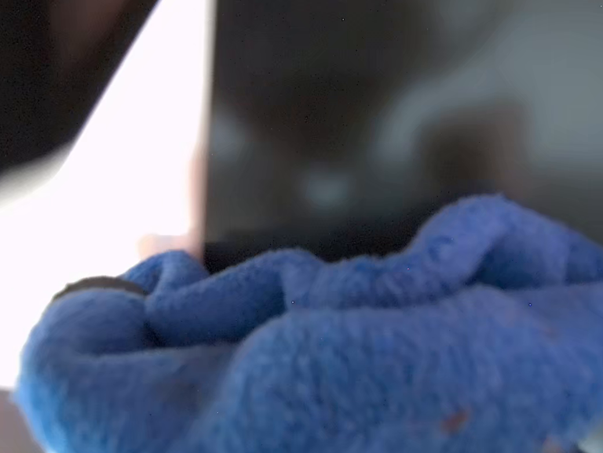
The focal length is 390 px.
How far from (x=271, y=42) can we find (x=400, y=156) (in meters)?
0.036

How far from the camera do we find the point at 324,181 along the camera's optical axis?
0.289 feet

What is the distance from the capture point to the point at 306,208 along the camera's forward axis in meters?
0.091

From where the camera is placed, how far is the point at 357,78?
0.083 meters

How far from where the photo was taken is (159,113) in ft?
0.341

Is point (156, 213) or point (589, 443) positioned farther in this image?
point (156, 213)

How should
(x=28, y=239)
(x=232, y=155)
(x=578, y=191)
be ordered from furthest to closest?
(x=28, y=239)
(x=232, y=155)
(x=578, y=191)

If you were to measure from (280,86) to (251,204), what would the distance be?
2.6cm

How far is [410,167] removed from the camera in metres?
0.080

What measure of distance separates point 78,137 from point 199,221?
0.140ft

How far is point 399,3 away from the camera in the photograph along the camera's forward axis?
0.078 metres

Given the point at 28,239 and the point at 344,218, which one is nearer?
the point at 344,218

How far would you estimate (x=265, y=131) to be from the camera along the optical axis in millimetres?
92

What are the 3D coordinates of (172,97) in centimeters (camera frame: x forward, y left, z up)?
(10.2, 3.1, 2.9)

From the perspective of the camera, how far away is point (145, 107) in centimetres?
10.5

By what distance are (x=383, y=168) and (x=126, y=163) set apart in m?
0.069

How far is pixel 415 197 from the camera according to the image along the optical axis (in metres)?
0.080

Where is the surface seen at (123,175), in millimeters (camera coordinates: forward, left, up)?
(111, 47, 12)

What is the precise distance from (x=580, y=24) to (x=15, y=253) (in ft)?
0.521

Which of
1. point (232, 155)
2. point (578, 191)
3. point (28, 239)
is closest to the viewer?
point (578, 191)

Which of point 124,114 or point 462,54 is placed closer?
point 462,54

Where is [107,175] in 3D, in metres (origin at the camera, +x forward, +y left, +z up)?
(0.113, 0.052, 0.012)

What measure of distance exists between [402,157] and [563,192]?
3.1 cm
